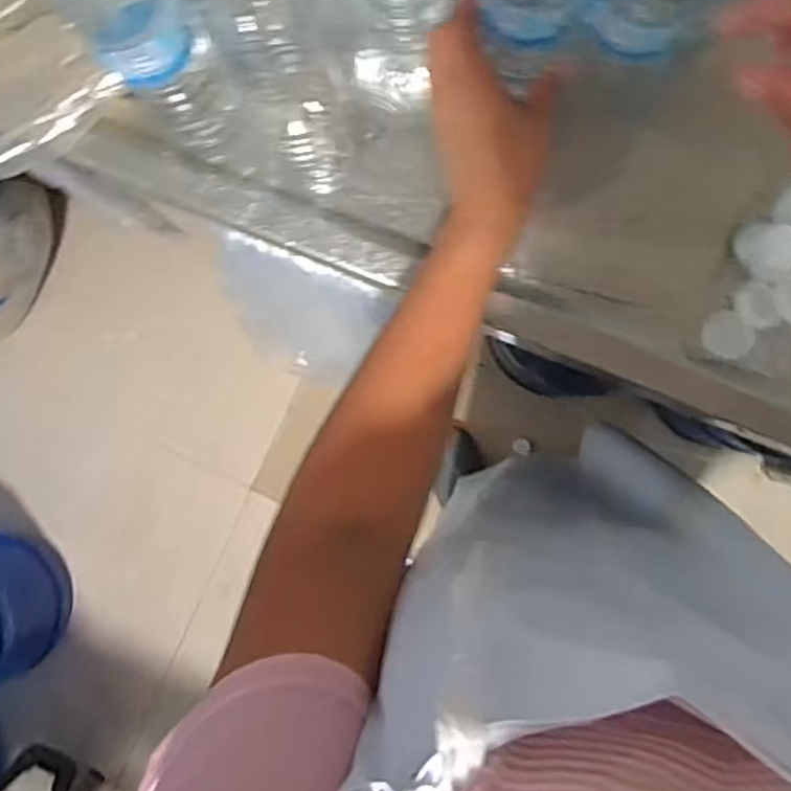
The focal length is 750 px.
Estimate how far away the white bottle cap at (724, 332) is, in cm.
51.2
